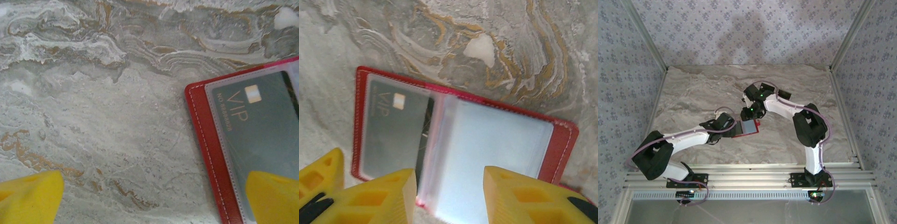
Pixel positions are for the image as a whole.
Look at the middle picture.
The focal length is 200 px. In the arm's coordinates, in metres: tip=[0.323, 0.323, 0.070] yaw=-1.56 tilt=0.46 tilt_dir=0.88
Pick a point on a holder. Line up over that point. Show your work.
Holder: at (449, 198)
Going straight down, the gripper lands at: (475, 140)
Gap right in the picture ≈ -0.022 m
Gap up in the picture ≈ -0.050 m
Picture right, in the arm's axes = (cos(yaw), sin(yaw)) = (cos(-1.56), sin(-1.56)) = (0.011, -1.000)
Picture up, in the arm's axes = (-sin(yaw), cos(yaw)) = (1.000, 0.011)
Move = gap right · picture right + gap up · picture up = -0.022 · (0.011, -1.000) + (-0.050) · (1.000, 0.011) = (-0.050, 0.021) m
New position = tip + move = (0.323, 0.323) + (-0.050, 0.021) = (0.273, 0.344) m
Distance to move = √((-0.050)² + 0.021²) = 0.054 m
Already lined up (within 0.02 m)? 0.054 ≥ 0.02, so no
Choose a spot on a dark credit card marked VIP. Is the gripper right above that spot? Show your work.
Dark credit card marked VIP: at (393, 131)
Going straight down, the gripper lands at: (475, 140)
Gap right in the picture ≈ -0.069 m
Gap up in the picture ≈ 0.001 m
Picture right, in the arm's axes = (cos(yaw), sin(yaw)) = (cos(-1.56), sin(-1.56)) = (0.011, -1.000)
Picture up, in the arm's axes = (-sin(yaw), cos(yaw)) = (1.000, 0.011)
Move = gap right · picture right + gap up · picture up = -0.069 · (0.011, -1.000) + 0.001 · (1.000, 0.011) = (0.000, 0.069) m
New position = tip + move = (0.323, 0.323) + (0.000, 0.069) = (0.323, 0.392) m
Distance to move = √(0.000² + 0.069²) = 0.069 m
Lined up (within 0.02 m)? 0.069 ≥ 0.02, so no
